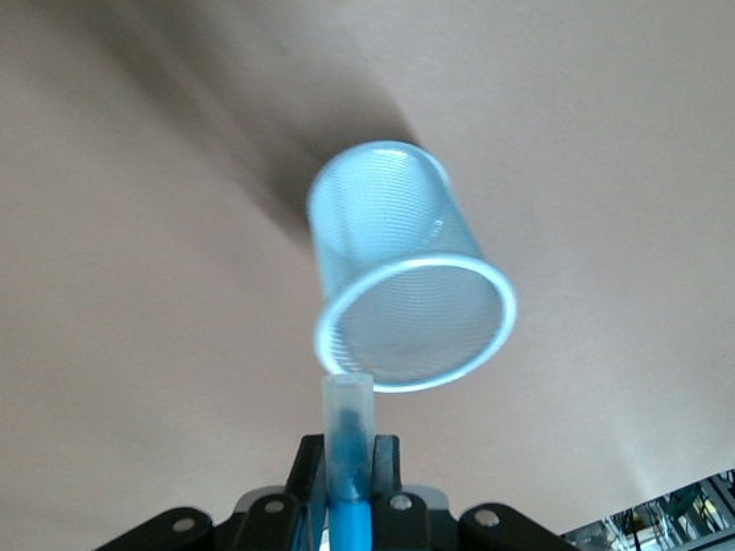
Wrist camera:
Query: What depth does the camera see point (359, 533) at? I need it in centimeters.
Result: about 14.1 cm
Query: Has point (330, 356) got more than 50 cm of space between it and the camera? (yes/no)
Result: no
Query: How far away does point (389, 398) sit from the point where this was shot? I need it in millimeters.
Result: about 422 mm
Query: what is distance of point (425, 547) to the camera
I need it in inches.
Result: about 3.8 in
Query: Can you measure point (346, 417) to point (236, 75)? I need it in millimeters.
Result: about 167 mm
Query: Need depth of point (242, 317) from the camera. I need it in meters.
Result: about 0.332 m
